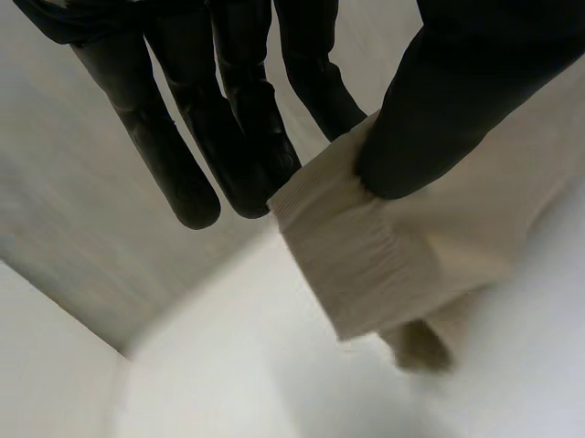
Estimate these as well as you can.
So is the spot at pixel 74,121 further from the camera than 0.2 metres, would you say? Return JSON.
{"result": true}
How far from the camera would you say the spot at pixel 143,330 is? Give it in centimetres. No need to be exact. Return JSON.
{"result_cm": 74}
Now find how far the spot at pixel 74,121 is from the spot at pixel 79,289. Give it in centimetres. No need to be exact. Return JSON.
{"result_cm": 31}
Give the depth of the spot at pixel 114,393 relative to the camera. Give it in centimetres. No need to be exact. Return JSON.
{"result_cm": 63}
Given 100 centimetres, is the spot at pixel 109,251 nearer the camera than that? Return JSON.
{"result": true}
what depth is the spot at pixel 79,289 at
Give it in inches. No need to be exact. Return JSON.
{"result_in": 27}
